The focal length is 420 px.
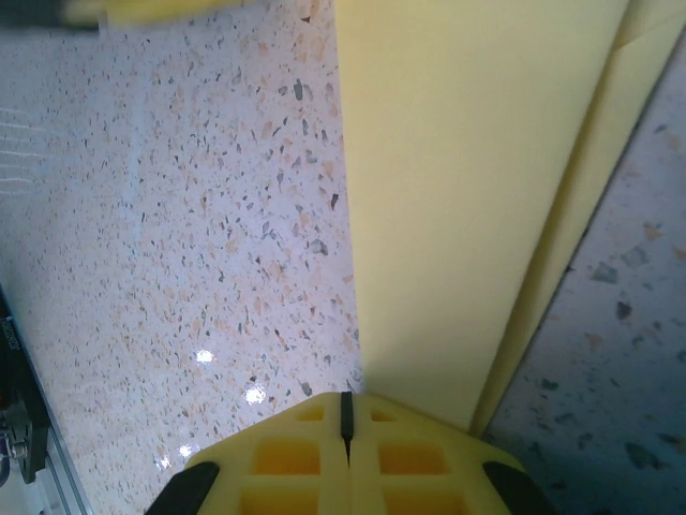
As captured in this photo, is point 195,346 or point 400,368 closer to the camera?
point 400,368

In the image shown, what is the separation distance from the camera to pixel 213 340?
0.448ft

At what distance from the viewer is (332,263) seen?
98mm

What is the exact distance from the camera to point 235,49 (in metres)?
0.118

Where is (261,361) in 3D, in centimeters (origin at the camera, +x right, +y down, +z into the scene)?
(-2.4, 2.8, 12.0)

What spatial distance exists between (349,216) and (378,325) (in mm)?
24

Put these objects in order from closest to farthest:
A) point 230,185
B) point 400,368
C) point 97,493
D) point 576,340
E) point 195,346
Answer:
point 576,340
point 400,368
point 230,185
point 195,346
point 97,493

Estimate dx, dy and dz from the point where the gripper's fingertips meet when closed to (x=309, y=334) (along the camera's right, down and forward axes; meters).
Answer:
(-0.010, -0.016, 0.012)

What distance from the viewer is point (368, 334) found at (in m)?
0.091

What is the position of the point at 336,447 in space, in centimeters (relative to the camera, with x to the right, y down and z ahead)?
(-0.1, 3.0, 6.7)

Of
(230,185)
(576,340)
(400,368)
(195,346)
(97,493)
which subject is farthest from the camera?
(97,493)

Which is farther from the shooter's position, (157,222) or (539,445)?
(157,222)

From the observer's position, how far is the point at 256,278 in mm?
118

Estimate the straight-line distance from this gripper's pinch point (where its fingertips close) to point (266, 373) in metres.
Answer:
0.035

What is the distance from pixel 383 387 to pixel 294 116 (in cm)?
6.7

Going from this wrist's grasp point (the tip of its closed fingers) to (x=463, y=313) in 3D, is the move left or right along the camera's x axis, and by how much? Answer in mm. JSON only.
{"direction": "right", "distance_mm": 20}

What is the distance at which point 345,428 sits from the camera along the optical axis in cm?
7.5

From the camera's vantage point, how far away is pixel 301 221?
0.342 ft

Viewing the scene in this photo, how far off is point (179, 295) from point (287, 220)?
66 mm

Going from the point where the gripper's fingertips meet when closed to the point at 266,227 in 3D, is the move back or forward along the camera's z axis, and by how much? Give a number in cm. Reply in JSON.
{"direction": "forward", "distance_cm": 2.1}

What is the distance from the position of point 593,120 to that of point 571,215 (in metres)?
0.014

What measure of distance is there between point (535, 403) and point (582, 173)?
0.124ft

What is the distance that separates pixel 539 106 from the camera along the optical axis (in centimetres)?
6.4

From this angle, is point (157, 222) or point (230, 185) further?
point (157, 222)

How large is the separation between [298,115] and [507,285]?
0.064 meters

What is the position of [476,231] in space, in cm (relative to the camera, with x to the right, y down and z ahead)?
(2.3, -0.5, 7.2)

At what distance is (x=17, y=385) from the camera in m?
0.313
